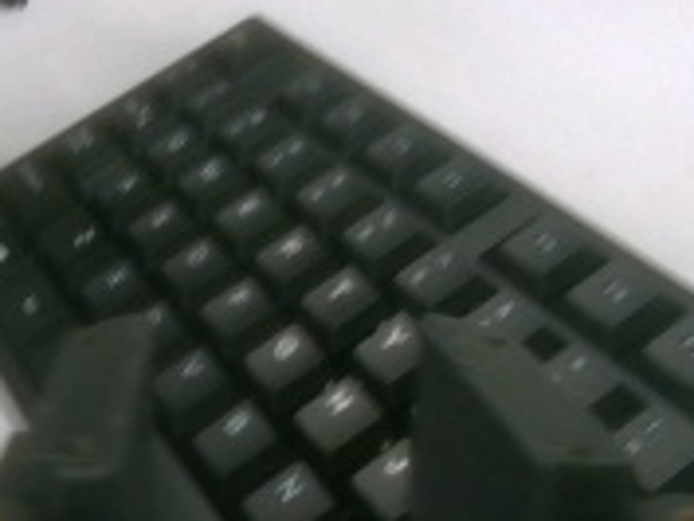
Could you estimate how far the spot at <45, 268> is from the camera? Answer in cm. 21.7
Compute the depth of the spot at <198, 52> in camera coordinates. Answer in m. 0.271
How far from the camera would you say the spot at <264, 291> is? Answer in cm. 20.3
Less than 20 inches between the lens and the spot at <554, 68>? Yes
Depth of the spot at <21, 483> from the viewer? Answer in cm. 6.8
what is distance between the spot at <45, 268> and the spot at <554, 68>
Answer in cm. 16.1
